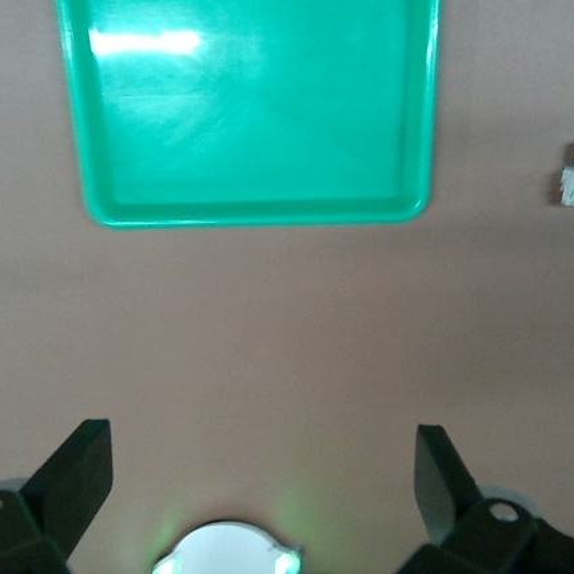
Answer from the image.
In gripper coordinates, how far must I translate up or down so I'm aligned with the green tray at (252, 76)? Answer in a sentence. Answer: The gripper should go 20.6 cm up.
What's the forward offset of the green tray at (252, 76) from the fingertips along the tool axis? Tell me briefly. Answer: 34.6 cm forward.
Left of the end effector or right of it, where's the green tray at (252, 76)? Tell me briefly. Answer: left
